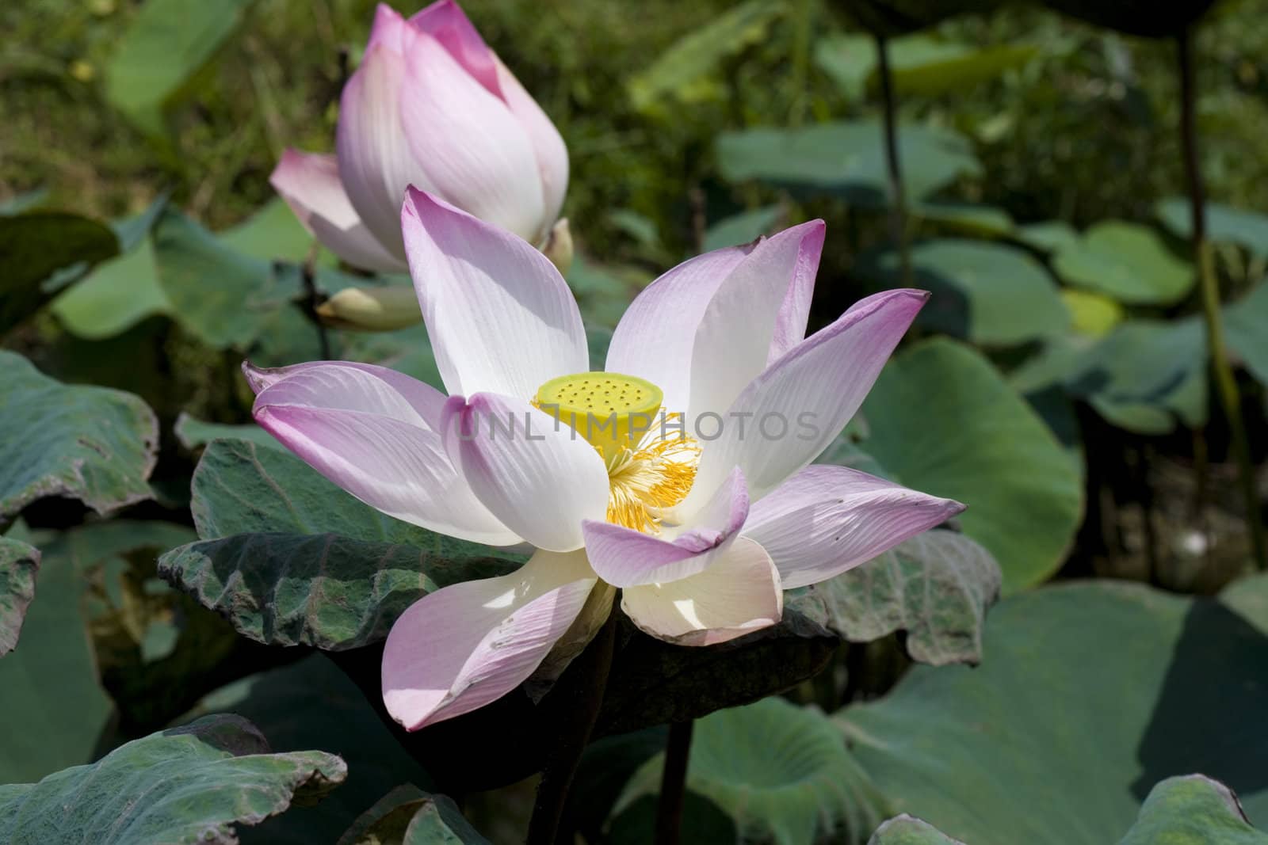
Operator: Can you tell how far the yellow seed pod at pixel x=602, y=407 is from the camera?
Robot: about 50.5 cm
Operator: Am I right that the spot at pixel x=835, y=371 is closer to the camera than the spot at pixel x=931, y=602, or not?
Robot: yes
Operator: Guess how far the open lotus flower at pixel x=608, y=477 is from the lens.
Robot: about 49.7 cm
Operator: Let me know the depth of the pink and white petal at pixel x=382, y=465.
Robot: about 47.3 cm
